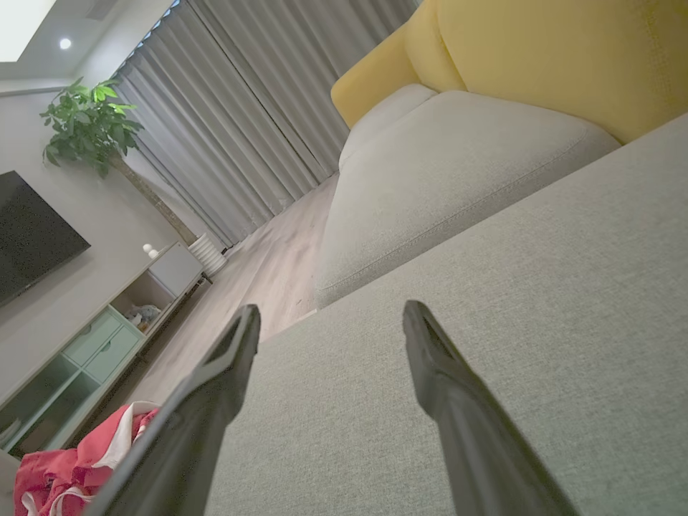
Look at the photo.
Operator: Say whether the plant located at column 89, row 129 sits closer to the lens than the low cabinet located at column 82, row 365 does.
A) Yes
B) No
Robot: B) No
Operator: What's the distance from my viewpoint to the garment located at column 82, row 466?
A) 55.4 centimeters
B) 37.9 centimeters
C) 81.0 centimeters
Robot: B) 37.9 centimeters
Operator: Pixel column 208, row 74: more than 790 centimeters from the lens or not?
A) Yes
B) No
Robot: B) No
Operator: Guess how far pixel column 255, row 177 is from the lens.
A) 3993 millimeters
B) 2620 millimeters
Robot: A) 3993 millimeters
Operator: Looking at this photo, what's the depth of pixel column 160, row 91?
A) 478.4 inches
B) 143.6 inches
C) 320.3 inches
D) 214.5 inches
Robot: B) 143.6 inches
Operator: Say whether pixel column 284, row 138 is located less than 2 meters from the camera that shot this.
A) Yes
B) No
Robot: B) No
